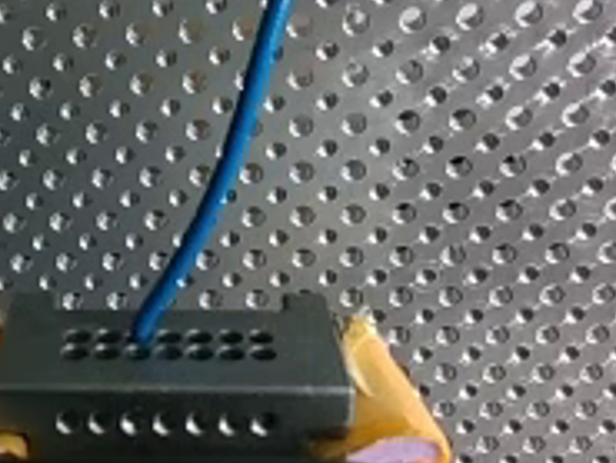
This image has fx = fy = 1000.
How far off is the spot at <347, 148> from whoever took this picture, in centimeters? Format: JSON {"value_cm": 39.7}
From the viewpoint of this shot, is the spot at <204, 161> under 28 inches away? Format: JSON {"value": true}
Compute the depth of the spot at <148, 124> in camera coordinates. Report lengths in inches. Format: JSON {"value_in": 15.4}
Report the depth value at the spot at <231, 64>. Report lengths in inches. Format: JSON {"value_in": 14.9}
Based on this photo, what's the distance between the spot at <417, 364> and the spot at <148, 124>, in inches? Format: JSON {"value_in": 6.3}
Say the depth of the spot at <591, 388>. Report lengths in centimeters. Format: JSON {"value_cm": 46.0}
